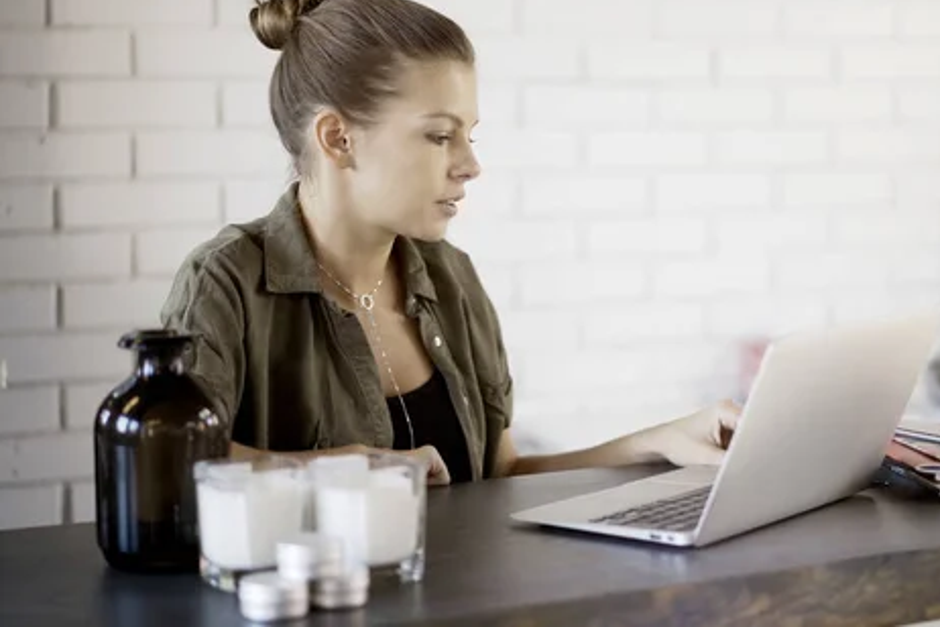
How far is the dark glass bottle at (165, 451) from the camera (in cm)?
163.4
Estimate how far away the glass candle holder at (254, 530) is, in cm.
154.4
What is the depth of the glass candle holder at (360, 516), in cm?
156.8
